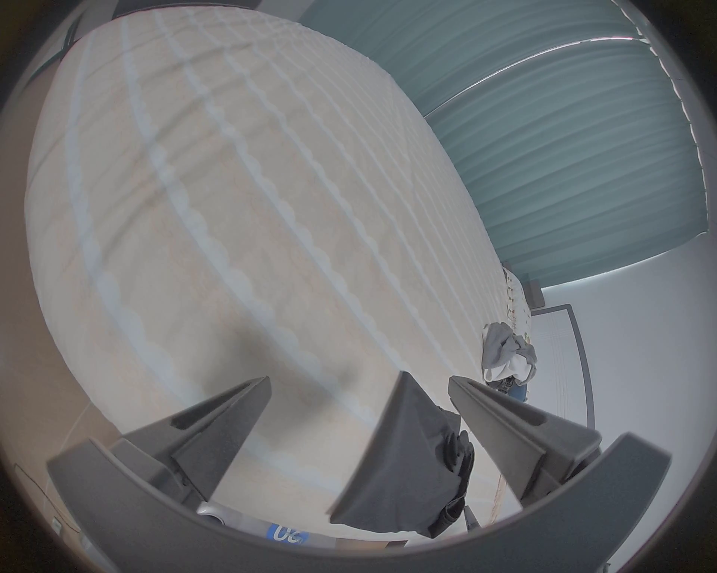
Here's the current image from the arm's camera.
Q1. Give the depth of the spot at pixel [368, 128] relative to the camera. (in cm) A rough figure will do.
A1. Maybe 32 cm.

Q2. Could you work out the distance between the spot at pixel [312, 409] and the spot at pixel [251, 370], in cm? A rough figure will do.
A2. They're about 6 cm apart.

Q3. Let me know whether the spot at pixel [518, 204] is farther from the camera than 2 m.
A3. No.

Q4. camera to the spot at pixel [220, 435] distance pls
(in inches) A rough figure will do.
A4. 2 in, roughly.

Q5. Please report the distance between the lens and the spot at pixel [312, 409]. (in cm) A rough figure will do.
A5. 14 cm.

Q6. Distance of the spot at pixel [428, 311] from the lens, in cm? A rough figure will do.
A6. Approximately 30 cm.

